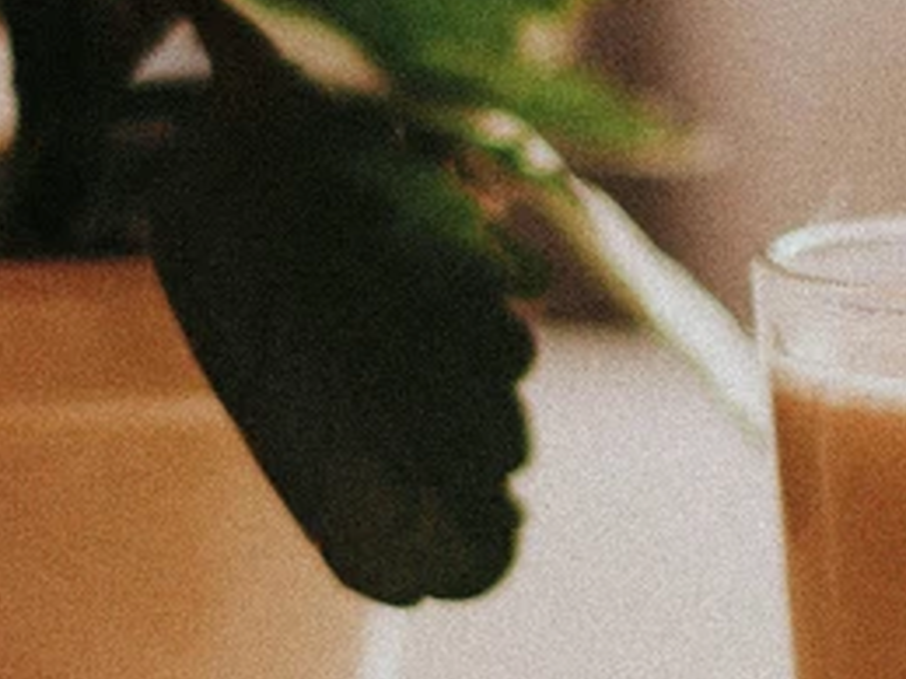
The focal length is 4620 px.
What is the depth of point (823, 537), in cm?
62.9
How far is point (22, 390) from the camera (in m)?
0.625
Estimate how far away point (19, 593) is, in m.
0.631
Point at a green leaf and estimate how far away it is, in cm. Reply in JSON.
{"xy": [351, 327], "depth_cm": 60.3}
